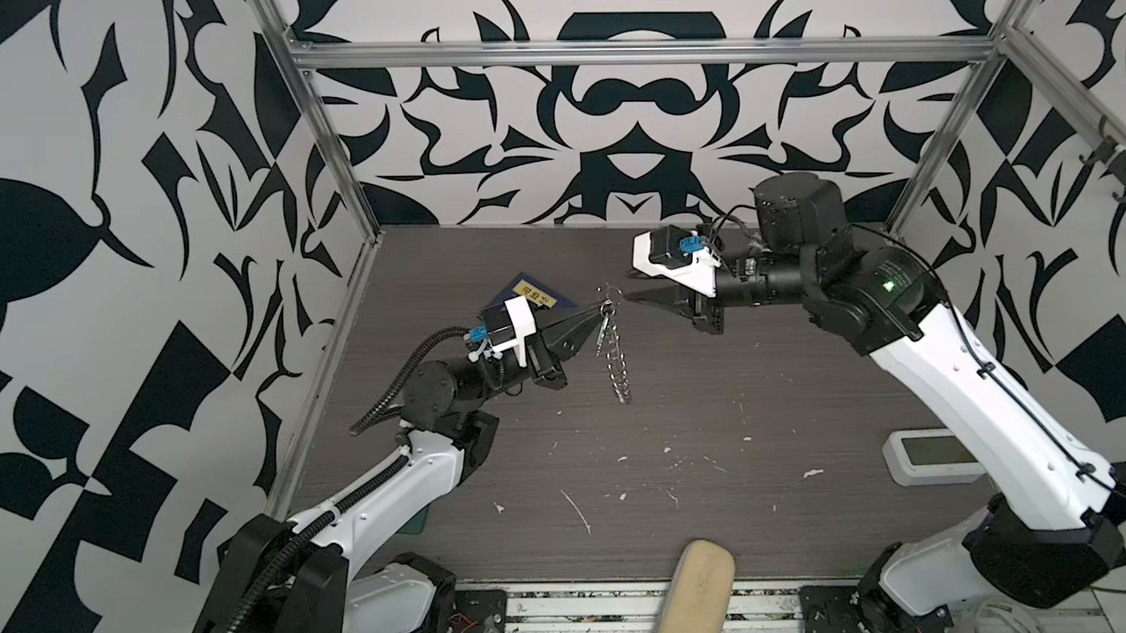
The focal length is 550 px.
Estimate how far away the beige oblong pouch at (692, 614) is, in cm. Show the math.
Real span ≈ 8.7 cm
Edges: (660, 607), (725, 622)
Apparent span = √((725 - 660)² + (622 - 607)²) = 67 px
Depth = focal length × real span / apparent span = 550 × 8.7 / 67 = 71.4 cm
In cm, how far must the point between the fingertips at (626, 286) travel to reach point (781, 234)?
18.6
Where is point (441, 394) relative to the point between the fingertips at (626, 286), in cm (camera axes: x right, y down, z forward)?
-18.3, 10.6, -5.7
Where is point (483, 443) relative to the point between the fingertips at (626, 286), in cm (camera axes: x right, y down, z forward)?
-16.0, 17.7, 2.3
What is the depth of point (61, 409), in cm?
56.7
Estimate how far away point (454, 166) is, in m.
1.142
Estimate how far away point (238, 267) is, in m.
0.846
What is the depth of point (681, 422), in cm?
94.6
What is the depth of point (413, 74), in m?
0.990
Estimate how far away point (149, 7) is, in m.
0.693
